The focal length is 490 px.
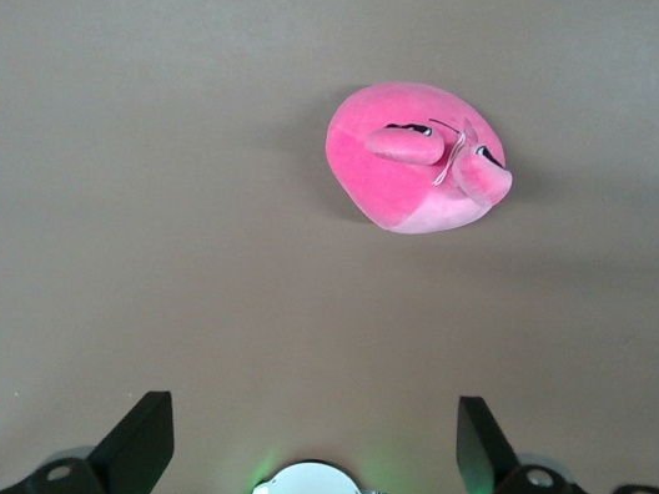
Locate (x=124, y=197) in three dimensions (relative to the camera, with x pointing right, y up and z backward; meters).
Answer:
(-0.257, 0.062, -0.612)

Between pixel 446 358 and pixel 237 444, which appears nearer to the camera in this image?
pixel 446 358

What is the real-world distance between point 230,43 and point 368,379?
1.492 feet

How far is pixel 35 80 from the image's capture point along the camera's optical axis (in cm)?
57.7

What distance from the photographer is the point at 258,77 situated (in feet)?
1.79

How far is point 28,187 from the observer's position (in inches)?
24.52

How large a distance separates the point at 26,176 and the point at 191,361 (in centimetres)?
31.8

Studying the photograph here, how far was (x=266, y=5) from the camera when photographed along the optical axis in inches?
20.54

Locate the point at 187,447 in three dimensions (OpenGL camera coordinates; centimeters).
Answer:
(-21.1, -29.9, -72.8)

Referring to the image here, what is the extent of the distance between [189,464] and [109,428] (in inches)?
5.16

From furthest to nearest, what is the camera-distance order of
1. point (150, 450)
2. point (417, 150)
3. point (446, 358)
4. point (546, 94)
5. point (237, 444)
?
point (237, 444)
point (446, 358)
point (546, 94)
point (417, 150)
point (150, 450)

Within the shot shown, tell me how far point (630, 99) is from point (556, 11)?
126mm

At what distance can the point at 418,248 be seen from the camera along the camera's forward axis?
59.0cm

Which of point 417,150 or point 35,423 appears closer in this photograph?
point 417,150

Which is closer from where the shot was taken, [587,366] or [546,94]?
[546,94]

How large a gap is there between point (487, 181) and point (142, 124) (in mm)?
413

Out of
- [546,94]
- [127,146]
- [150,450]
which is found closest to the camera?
[150,450]

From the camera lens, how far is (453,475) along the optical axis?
0.69m

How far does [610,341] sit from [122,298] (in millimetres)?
640

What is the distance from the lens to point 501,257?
0.58 metres

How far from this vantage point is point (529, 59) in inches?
20.01

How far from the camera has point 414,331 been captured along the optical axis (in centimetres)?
62.6

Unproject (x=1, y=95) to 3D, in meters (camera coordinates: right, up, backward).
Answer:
(-0.393, 0.182, -0.588)
